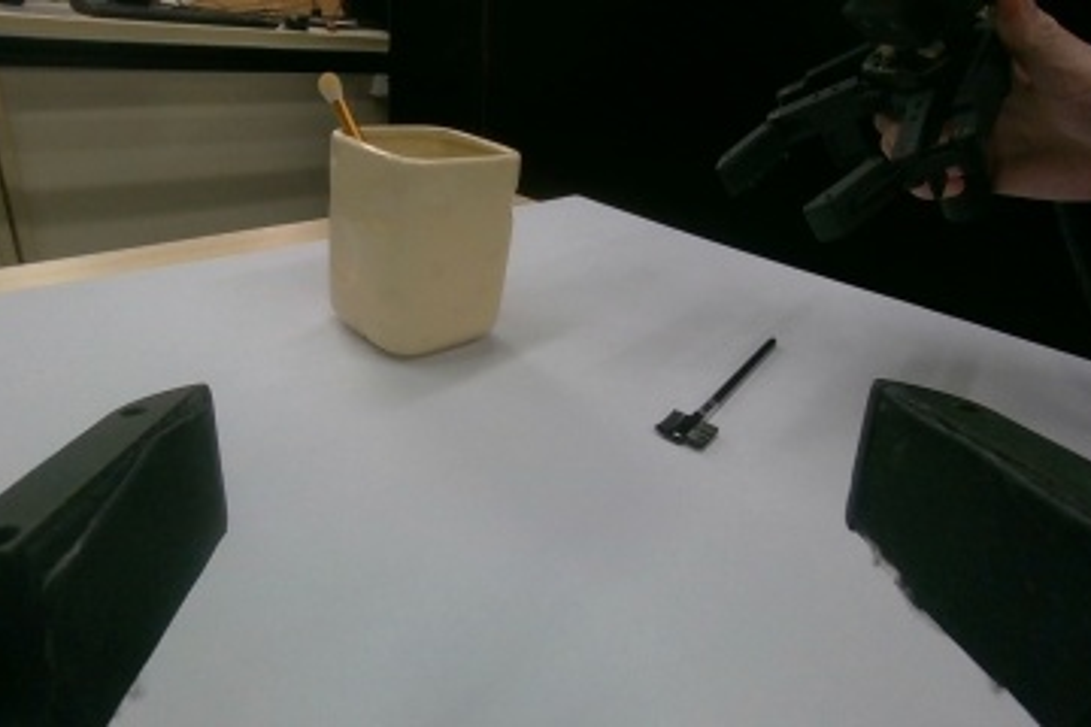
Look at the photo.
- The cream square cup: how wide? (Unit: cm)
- Around 9.8 cm.
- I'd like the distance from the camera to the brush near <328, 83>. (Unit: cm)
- Around 34.1 cm.
